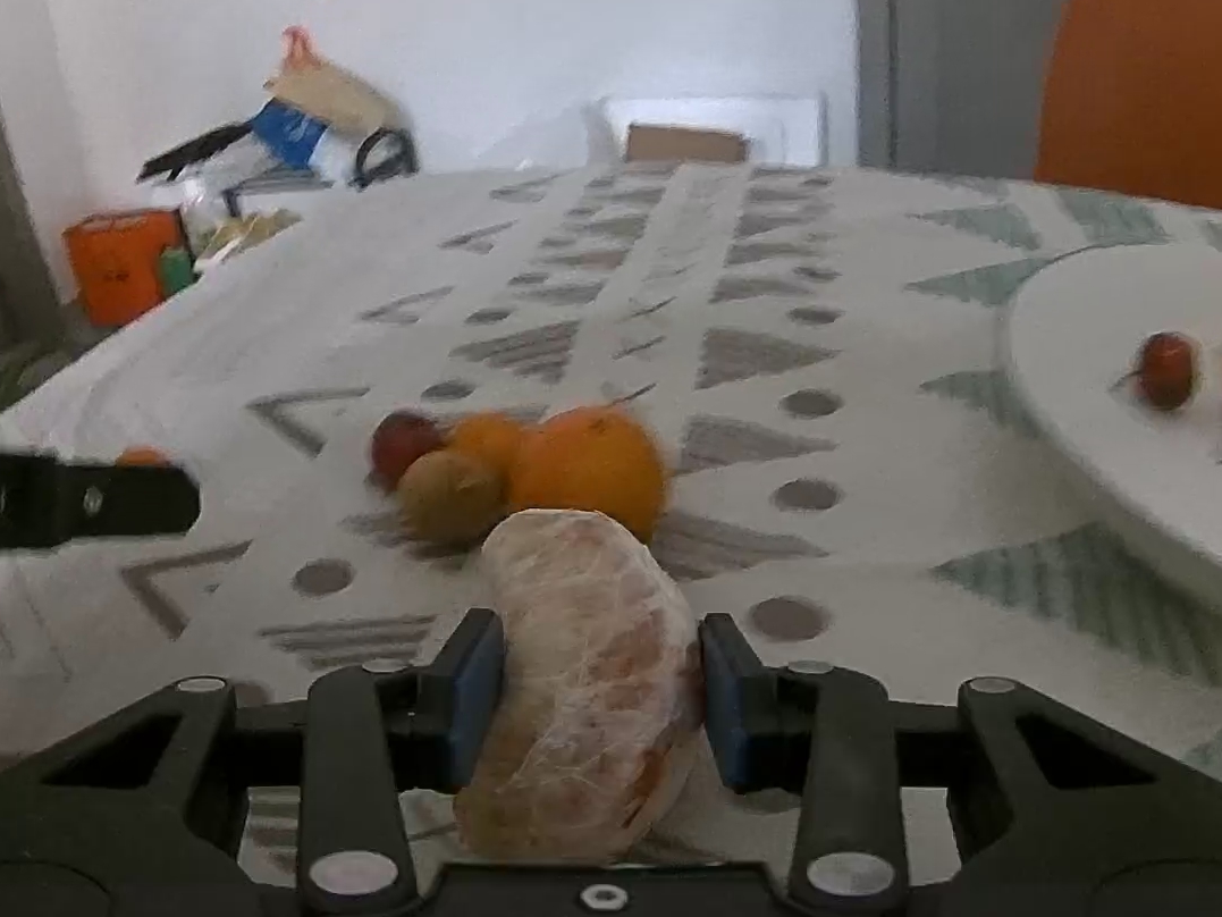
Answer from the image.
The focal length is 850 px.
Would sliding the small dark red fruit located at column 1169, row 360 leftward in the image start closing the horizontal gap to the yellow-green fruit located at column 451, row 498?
Yes.
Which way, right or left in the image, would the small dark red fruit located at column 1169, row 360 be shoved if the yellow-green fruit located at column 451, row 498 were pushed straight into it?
Right.
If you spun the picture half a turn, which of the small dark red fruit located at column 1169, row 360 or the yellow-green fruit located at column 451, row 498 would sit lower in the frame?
The small dark red fruit.
